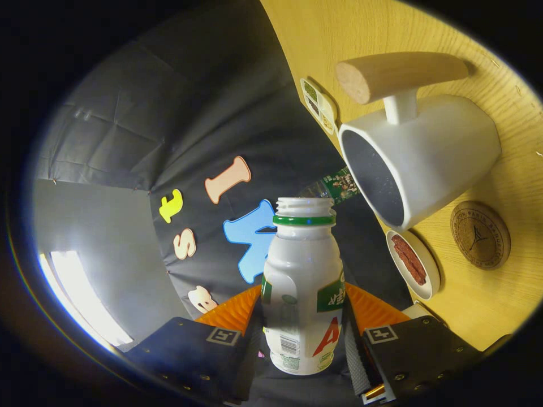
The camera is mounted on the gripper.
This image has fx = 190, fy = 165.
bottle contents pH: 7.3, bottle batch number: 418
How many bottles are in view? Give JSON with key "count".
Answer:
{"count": 1}
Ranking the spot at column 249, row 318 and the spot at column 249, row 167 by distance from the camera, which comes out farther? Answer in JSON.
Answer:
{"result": "spot at column 249, row 167"}
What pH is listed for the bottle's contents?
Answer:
The listed pH of the bottle's contents is 7.3.
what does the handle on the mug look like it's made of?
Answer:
The handle looks like it's made of light-coloured wood.
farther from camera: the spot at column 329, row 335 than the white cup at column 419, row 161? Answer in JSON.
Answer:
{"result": true}
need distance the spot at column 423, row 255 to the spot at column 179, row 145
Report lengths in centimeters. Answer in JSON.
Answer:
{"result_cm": 129}
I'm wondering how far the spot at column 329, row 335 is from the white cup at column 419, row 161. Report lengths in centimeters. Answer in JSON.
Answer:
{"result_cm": 13}
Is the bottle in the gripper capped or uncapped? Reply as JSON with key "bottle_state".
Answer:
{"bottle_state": "uncapped"}
